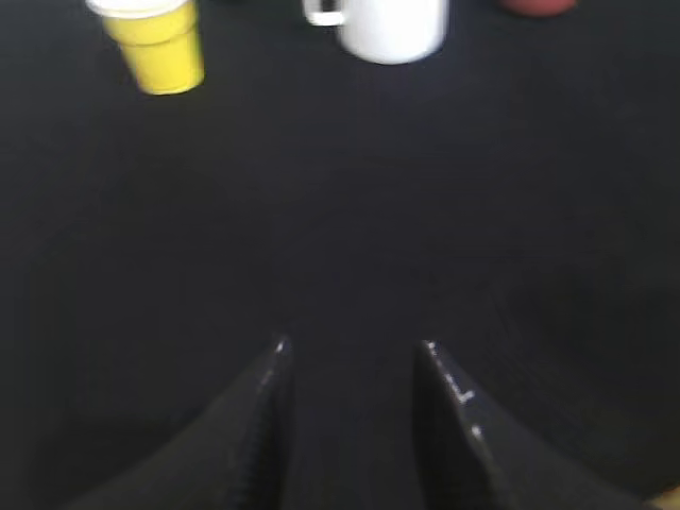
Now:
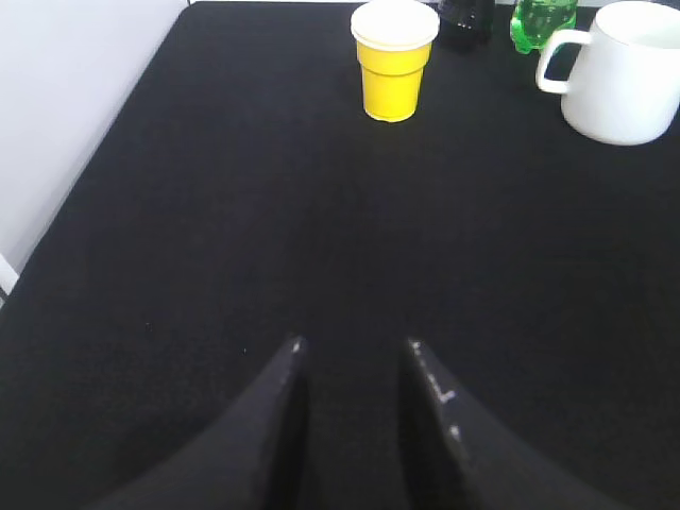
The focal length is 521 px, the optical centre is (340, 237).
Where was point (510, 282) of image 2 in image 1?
[337, 226]
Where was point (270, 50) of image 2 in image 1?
[10, 42]
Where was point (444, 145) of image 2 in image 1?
[238, 104]
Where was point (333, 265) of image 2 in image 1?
[156, 267]
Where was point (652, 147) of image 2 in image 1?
[428, 58]
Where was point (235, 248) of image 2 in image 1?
[36, 284]
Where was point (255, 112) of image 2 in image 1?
[13, 119]
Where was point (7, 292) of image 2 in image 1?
out of view
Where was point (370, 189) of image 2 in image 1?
[174, 173]
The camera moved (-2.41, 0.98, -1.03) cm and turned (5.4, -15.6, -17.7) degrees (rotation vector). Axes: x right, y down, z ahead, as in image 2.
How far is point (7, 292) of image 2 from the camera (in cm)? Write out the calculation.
Match in image 1: out of view, so can't triangulate
Estimated depth ≈ 36.8 cm
